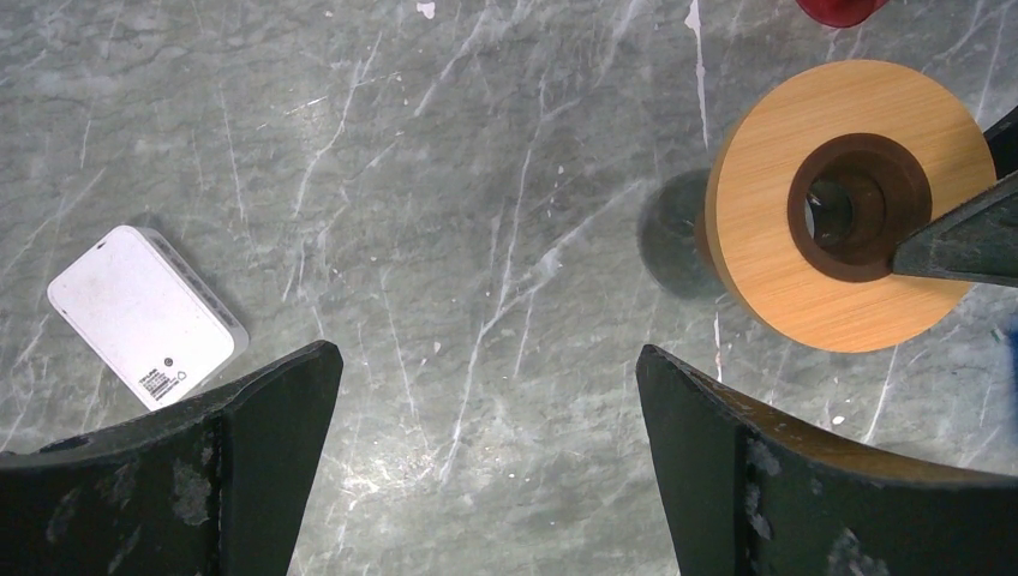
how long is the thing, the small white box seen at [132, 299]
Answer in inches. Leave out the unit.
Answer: 4
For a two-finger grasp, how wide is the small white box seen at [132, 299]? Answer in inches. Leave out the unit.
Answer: 3
